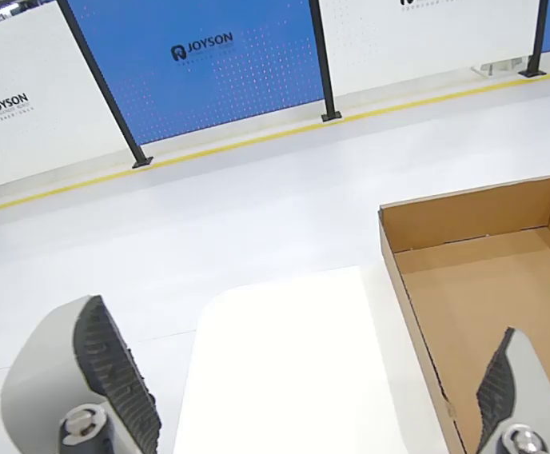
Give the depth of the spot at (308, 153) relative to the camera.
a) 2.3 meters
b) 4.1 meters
a) 2.3 meters
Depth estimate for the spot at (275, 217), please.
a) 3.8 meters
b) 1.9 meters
b) 1.9 meters
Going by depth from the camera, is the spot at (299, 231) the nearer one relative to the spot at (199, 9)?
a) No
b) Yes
b) Yes
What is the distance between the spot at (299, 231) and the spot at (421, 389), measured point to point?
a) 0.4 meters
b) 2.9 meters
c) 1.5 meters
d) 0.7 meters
c) 1.5 meters
